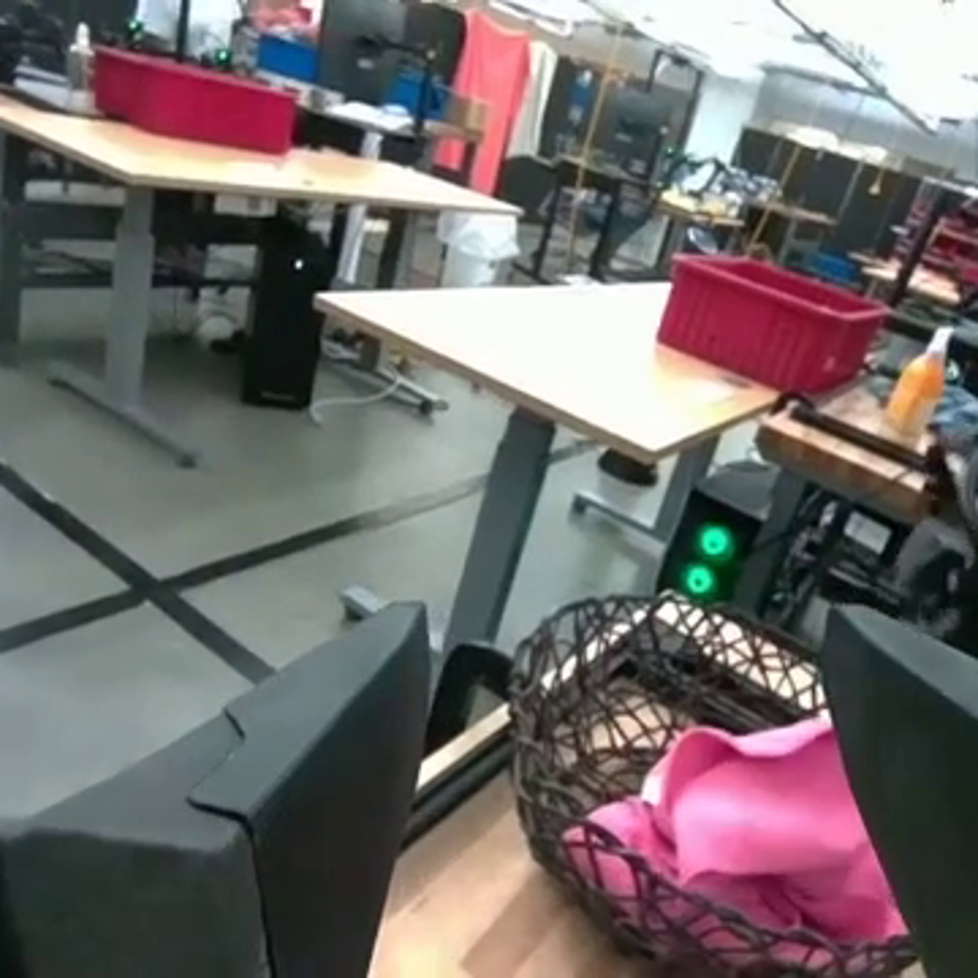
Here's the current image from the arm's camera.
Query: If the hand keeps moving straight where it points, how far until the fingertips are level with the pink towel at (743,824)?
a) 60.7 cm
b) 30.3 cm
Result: b) 30.3 cm
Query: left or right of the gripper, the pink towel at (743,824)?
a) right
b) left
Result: a) right
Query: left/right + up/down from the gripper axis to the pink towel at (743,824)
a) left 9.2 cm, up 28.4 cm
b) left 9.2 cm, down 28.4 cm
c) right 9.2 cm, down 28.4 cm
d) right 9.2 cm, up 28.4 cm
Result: c) right 9.2 cm, down 28.4 cm
